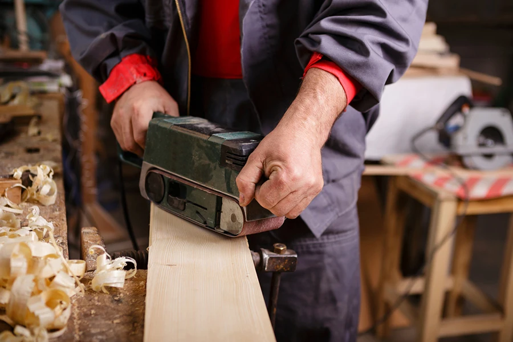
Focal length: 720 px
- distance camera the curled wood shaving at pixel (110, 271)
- About 97.3 cm.
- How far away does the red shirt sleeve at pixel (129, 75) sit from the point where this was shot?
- About 129.8 cm.
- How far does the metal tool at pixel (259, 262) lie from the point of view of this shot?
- About 105.5 cm.
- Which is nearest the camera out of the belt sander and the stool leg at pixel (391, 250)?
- The belt sander.
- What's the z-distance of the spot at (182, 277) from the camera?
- About 97.1 cm.
